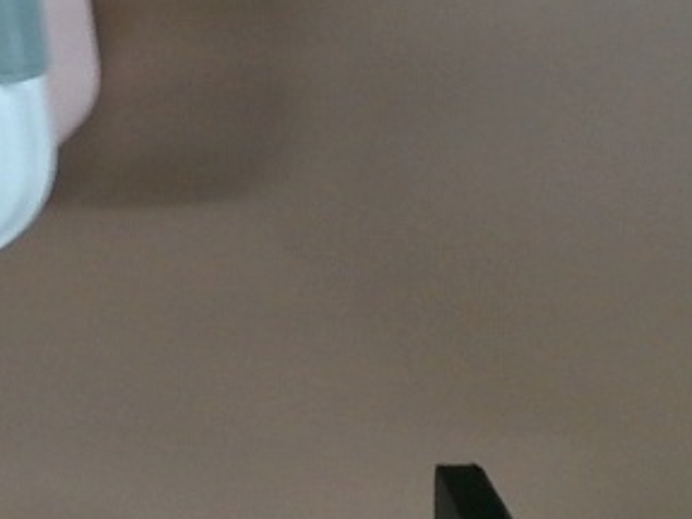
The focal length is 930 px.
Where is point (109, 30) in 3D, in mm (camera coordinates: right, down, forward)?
(-138, -133, 520)

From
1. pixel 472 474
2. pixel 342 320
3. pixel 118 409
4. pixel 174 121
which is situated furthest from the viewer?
pixel 118 409

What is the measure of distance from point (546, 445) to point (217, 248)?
0.230 metres

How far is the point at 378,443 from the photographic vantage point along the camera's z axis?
60.8 centimetres

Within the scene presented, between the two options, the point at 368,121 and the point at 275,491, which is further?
the point at 275,491

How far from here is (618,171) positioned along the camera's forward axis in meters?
0.521

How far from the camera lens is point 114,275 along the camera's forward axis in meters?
0.585

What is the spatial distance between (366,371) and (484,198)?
13.3 cm

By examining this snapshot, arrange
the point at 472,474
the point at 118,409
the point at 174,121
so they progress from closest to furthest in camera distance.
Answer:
the point at 472,474
the point at 174,121
the point at 118,409

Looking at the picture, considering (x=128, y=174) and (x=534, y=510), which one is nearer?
(x=128, y=174)

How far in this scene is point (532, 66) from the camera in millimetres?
503

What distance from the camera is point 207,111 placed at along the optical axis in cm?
53.4

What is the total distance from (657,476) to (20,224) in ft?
1.312

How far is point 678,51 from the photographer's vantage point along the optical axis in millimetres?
492

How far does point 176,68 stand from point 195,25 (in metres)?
0.028

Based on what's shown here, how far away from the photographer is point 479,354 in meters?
0.574

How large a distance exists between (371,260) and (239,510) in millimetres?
207

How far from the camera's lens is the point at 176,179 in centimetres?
55.4

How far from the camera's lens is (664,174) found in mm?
518

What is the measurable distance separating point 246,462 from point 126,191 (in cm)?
19.8

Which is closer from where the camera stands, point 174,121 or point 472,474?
point 472,474

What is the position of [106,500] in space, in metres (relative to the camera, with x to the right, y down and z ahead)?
(-0.168, 0.168, 0.657)

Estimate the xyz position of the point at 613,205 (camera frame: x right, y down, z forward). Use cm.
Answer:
(14.4, -3.1, 52.8)
